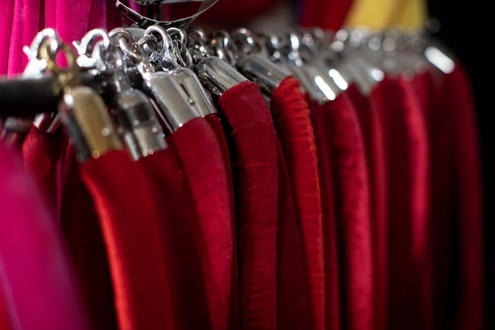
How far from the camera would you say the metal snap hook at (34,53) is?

46.7 cm

